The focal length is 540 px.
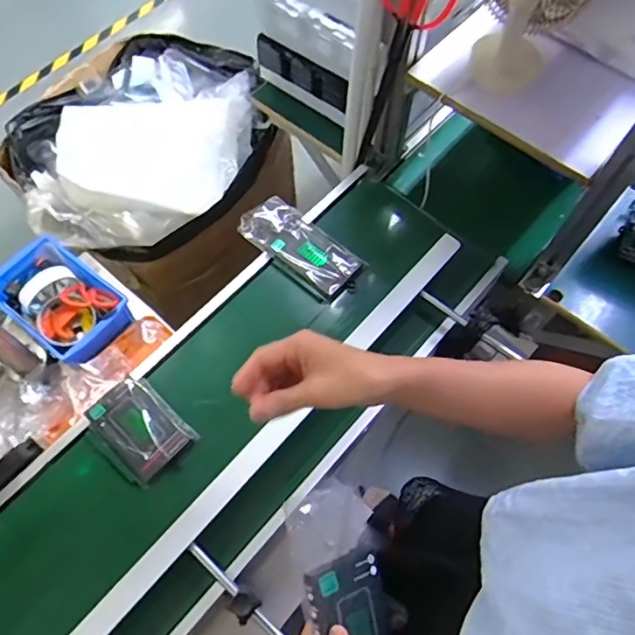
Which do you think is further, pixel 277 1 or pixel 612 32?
pixel 277 1

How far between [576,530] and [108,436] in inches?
22.11

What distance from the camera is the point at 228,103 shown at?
1211mm

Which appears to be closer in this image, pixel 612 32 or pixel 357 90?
pixel 612 32

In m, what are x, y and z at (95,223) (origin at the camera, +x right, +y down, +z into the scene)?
(-0.441, -0.187, 1.075)

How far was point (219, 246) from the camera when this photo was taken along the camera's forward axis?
1.316 metres

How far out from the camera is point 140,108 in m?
1.205

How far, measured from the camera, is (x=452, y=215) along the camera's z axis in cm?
111.9

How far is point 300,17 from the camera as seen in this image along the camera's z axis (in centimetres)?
86.0

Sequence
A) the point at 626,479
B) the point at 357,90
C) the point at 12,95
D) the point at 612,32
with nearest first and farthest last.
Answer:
the point at 626,479 → the point at 612,32 → the point at 357,90 → the point at 12,95

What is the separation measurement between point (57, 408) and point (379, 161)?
67.7cm

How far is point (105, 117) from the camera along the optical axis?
3.767 feet

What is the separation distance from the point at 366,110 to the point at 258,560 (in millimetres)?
711

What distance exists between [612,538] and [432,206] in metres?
0.870

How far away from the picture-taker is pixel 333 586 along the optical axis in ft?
1.489

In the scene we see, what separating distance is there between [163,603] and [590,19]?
0.913 m

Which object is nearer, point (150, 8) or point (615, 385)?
point (615, 385)

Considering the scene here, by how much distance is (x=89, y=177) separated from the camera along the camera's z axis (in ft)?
3.517

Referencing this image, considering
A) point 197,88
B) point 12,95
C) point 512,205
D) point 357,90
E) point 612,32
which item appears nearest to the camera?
point 612,32

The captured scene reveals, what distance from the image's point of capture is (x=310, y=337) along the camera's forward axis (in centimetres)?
45.7

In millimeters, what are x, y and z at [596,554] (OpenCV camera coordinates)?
(172, 147, 334)

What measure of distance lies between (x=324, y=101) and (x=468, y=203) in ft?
1.123

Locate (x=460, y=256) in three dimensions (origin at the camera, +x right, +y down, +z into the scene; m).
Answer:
(0.227, -0.096, 0.858)
